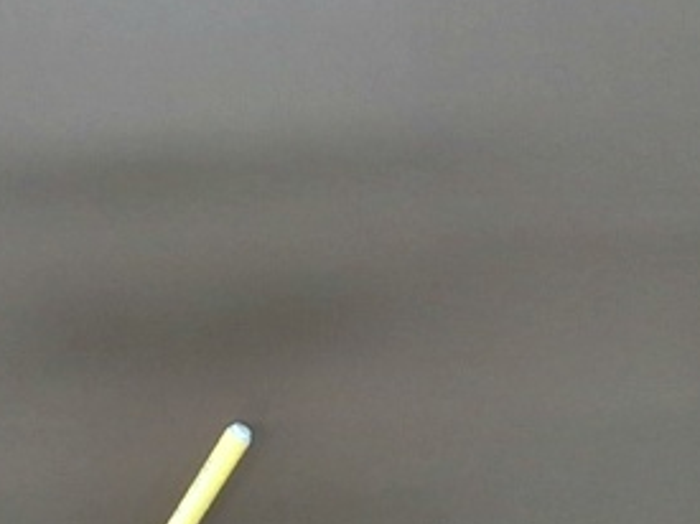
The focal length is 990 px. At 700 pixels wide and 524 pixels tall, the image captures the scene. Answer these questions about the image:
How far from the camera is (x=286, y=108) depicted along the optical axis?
538mm

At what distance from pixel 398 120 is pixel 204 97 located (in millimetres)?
107

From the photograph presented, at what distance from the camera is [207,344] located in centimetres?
57.1

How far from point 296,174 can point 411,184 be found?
2.54 inches

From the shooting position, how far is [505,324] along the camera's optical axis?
1.938 ft

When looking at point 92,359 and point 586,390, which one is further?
point 586,390

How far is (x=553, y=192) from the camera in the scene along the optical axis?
572 mm

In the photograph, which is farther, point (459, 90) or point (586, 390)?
point (586, 390)

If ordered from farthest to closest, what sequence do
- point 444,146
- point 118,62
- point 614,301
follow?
point 614,301
point 444,146
point 118,62

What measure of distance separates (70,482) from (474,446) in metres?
0.24

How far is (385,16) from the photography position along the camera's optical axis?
53.1cm

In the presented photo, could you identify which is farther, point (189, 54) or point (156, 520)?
point (156, 520)

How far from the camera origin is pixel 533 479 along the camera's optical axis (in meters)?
0.62

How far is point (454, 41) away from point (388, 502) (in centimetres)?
27.6

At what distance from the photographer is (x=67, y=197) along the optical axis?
21.08 inches

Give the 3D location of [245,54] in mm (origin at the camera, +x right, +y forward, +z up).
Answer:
(-57, 527, 113)

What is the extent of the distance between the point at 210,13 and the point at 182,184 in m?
0.10

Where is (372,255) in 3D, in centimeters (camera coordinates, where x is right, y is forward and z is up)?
(1.1, 56.9, 0.4)

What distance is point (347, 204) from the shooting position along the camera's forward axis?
558 mm

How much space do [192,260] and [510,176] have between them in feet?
0.60

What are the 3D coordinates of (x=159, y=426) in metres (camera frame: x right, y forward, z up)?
(-0.113, 0.581, -0.096)

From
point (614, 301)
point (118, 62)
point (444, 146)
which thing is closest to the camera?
point (118, 62)

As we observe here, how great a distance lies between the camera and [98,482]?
58.5 cm
